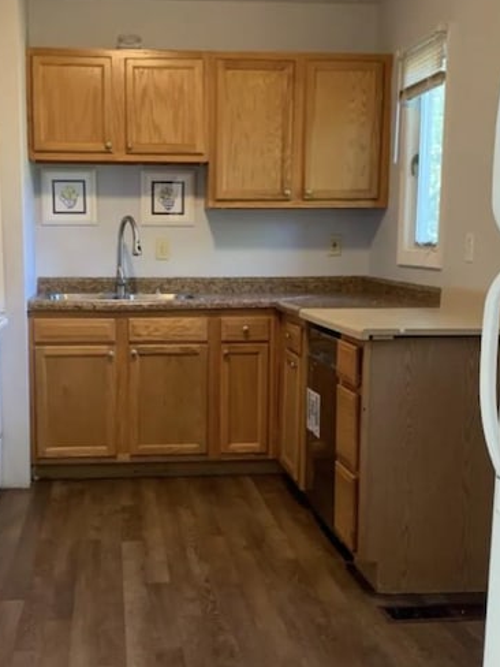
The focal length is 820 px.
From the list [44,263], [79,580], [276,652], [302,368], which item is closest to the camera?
[276,652]

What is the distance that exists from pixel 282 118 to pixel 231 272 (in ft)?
2.88

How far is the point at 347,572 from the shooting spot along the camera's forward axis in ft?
9.80

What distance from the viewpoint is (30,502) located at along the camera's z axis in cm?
368

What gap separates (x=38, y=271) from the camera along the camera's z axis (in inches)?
175

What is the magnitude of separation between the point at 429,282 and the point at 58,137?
1.95 m

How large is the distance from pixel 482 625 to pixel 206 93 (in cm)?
285

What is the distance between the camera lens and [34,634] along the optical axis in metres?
2.40

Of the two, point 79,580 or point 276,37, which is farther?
point 276,37

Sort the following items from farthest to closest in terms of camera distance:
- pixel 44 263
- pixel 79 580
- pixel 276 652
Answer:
1. pixel 44 263
2. pixel 79 580
3. pixel 276 652

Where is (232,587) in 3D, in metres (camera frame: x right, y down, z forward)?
(-0.06, 0.89, 2.82)

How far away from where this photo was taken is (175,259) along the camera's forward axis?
4.60 metres

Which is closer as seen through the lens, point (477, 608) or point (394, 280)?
point (477, 608)

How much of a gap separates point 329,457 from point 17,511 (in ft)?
4.68

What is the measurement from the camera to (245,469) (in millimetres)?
4266

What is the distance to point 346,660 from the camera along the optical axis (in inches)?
91.7

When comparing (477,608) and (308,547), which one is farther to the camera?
(308,547)

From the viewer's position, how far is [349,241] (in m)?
4.75

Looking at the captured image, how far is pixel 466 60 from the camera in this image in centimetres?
345

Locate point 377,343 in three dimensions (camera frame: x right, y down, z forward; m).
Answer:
(0.42, 0.04, 2.77)

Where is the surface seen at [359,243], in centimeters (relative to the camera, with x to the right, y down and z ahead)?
(62, -50, 476)

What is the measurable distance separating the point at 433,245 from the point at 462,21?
0.94m

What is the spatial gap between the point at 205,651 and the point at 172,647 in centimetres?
10
